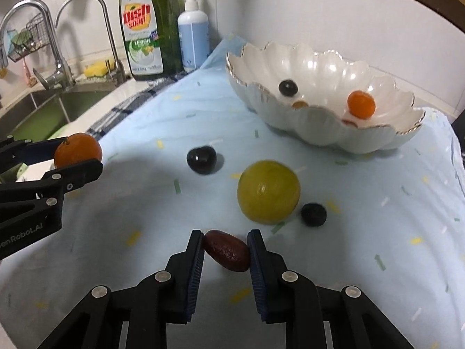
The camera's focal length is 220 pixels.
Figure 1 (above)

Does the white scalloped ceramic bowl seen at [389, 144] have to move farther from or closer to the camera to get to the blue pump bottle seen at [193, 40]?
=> farther
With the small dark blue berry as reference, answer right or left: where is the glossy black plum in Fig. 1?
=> left
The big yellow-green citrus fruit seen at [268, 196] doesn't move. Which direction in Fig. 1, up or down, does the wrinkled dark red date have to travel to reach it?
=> up
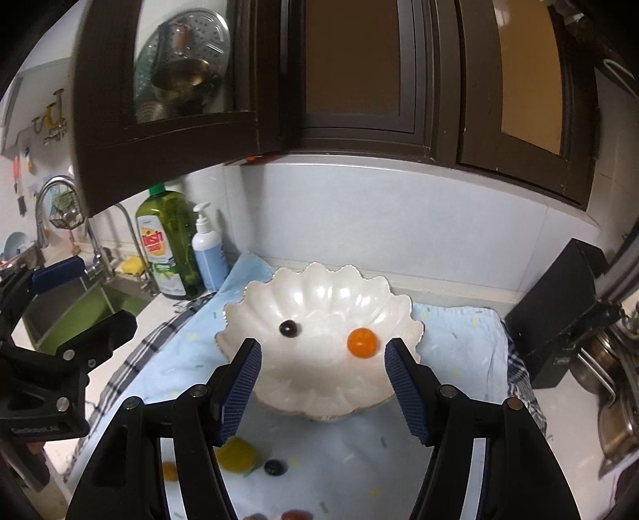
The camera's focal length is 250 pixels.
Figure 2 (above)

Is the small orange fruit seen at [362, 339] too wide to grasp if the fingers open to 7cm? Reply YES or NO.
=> NO.
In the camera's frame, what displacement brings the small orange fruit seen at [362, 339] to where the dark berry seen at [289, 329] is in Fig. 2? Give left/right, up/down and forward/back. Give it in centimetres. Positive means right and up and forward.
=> -10.6, +0.8, +3.7
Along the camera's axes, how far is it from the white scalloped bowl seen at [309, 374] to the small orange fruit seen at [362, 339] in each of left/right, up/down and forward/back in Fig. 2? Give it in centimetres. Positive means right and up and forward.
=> +7.4, +4.7, +1.1
